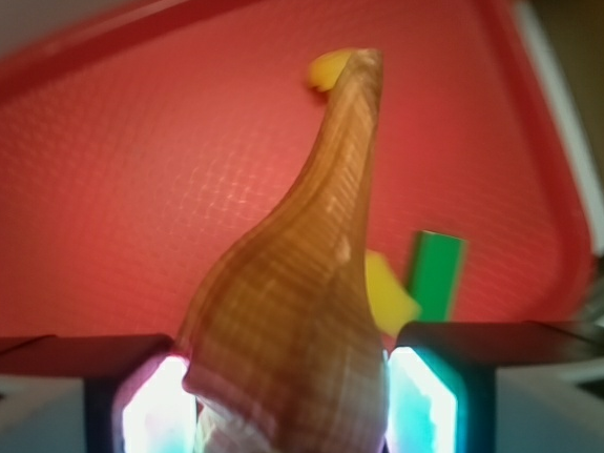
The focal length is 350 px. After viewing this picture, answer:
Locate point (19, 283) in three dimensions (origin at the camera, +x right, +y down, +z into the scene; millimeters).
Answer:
(-173, 35, 191)

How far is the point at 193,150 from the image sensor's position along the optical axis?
211mm

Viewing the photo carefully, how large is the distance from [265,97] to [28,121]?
147 millimetres

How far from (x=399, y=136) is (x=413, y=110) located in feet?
0.066

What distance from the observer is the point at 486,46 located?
0.819 feet

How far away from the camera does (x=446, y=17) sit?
0.797ft

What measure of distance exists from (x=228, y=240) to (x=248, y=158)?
0.174ft

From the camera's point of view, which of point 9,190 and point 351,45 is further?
point 351,45

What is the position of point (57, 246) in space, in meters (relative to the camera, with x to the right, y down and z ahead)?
(-0.149, 0.012, 0.196)

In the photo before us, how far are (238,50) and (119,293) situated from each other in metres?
0.170

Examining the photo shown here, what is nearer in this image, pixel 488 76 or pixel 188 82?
pixel 188 82

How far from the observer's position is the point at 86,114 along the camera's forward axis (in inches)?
7.79

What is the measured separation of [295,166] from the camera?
0.223m

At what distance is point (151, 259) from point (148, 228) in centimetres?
1.9

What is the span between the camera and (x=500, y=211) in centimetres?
25.2

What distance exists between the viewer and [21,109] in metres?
0.190

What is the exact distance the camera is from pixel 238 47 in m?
0.215

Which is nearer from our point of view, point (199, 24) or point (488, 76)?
point (199, 24)

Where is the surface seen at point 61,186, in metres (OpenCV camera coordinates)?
(-0.146, -0.025, 0.196)

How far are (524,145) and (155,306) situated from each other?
0.280 metres

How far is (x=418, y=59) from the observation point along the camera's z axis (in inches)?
9.40
